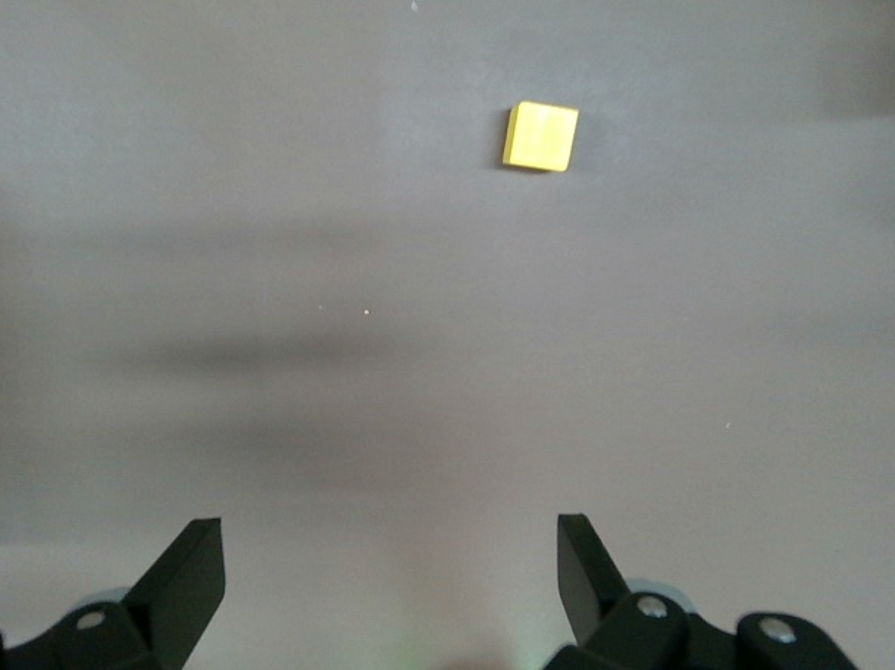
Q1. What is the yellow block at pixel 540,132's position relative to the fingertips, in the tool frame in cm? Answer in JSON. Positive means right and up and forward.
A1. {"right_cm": 10.6, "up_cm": 17.8, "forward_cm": 32.8}

